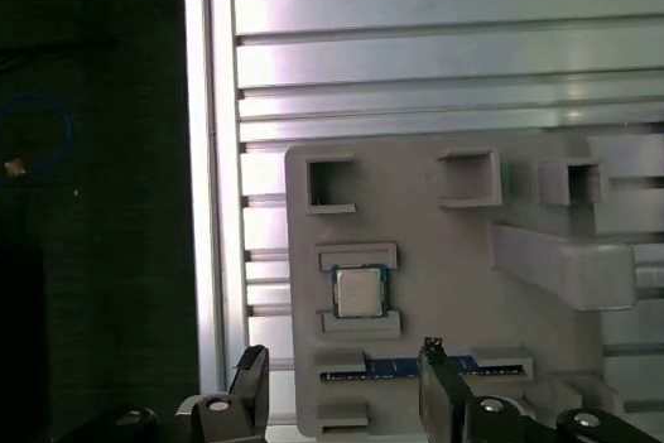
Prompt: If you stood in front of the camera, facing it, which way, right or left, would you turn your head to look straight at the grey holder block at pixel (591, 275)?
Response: left

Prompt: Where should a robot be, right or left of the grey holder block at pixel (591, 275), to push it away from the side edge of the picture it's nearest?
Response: right

